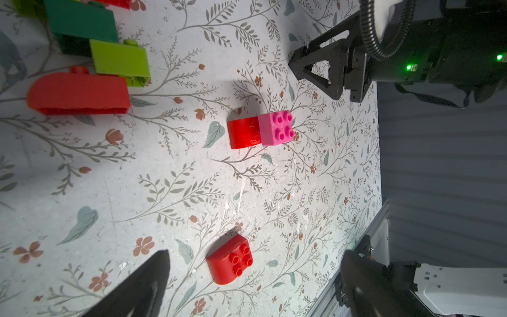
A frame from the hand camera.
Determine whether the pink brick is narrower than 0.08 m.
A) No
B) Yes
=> B) Yes
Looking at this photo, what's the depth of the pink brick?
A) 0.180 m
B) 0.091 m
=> A) 0.180 m
